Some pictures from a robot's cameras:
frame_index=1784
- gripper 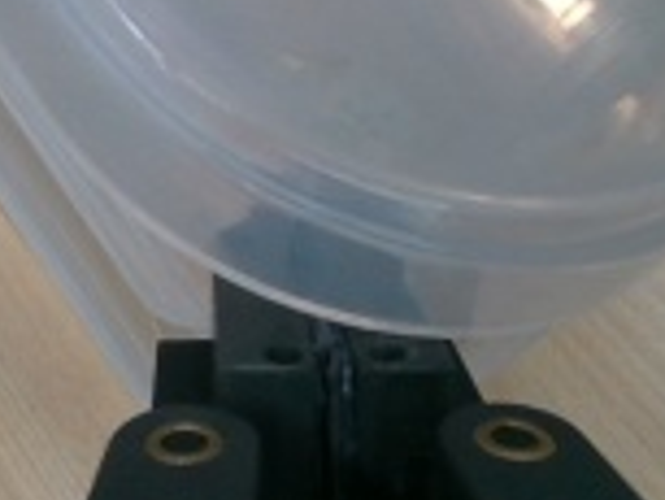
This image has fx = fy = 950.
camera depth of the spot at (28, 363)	25 cm
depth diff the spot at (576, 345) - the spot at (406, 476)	17 cm
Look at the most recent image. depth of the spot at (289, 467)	8 cm
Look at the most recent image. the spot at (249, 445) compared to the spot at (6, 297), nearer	The spot at (249, 445)
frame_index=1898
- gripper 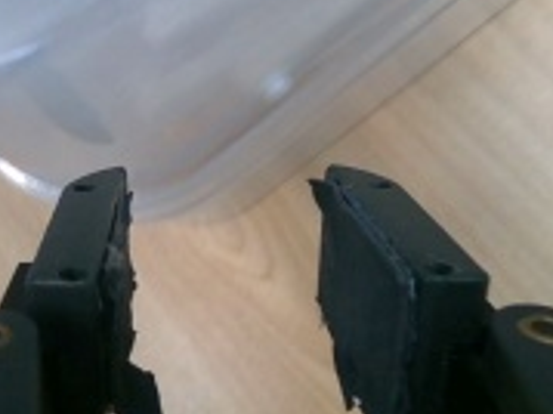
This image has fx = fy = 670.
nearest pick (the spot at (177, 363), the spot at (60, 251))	The spot at (60, 251)
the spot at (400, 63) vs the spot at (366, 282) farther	The spot at (400, 63)
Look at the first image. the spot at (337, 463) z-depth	8 cm
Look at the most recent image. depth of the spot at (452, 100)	24 cm
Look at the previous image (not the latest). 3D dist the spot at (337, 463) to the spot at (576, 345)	18 cm
